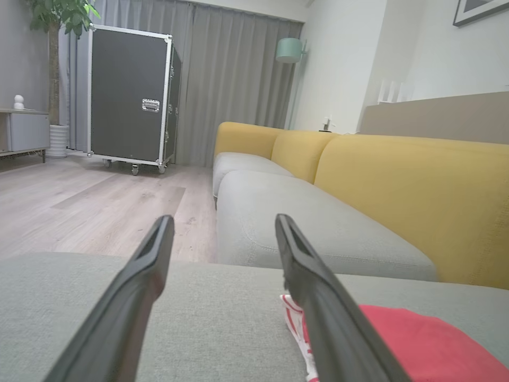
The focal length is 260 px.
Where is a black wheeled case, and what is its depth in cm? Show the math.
Location: (130, 95)
Edge pixels: (129, 162), (136, 30)
Size in the image = √((136 − 129)² + (162 − 30)²) = 132 px
Real size ≈ 116.7 cm
Depth = focal length × real size / size in the image = 260 × 116.7 / 132 = 229.9 cm
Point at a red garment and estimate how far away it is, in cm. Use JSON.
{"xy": [430, 344], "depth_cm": 25.9}
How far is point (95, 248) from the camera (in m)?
1.145
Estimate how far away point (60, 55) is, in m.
3.065
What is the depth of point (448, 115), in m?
1.117
